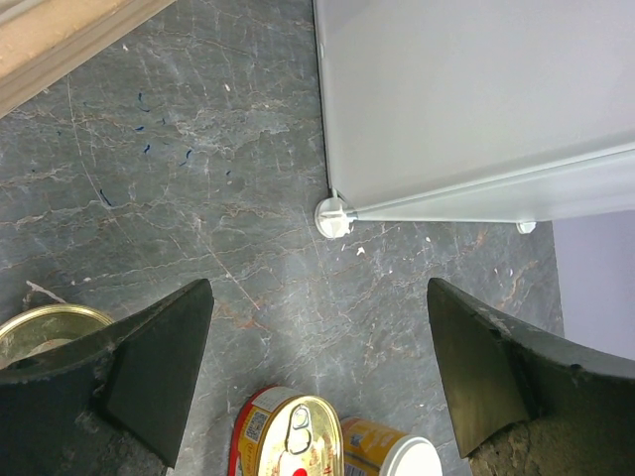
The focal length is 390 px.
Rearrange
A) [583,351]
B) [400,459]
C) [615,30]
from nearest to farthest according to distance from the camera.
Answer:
[583,351]
[615,30]
[400,459]

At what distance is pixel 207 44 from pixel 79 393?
285 millimetres

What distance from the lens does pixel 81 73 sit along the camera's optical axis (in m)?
0.234

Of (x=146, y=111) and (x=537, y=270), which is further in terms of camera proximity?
(x=537, y=270)

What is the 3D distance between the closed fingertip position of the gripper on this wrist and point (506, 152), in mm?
152

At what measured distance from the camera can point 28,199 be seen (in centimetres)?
21.0

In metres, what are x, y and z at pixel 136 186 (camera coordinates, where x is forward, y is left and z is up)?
(0.247, 0.120, 0.032)

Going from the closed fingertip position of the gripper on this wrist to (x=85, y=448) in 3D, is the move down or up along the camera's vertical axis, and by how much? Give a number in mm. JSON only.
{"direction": "down", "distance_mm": 22}

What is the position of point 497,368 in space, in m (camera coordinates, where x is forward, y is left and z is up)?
(0.084, -0.038, -0.029)

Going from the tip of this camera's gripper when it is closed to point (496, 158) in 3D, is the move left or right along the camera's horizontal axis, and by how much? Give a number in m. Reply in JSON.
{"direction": "right", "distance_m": 0.107}

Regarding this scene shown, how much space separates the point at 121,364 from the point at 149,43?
251 millimetres

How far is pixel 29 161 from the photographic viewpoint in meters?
0.212

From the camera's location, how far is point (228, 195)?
0.947ft

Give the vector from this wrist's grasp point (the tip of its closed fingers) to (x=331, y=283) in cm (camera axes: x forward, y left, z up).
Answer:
(19.5, -1.0, -2.1)

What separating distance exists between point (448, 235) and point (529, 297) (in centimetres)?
23.3

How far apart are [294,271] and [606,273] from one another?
619 millimetres

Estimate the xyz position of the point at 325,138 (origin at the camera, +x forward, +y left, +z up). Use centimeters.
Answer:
(35.2, -0.2, 9.0)

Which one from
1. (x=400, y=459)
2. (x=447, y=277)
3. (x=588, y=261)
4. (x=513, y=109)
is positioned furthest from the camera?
(x=588, y=261)

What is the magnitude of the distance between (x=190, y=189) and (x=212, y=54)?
4.31 inches

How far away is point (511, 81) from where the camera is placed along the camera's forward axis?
225 millimetres

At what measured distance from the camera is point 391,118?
29.4 cm

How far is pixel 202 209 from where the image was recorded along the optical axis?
0.274 metres

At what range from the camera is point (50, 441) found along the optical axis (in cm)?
6.6

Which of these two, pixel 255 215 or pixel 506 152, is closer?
pixel 506 152

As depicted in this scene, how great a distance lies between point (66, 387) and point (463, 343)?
92mm

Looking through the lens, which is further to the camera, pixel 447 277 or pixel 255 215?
pixel 447 277

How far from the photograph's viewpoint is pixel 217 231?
0.918 feet
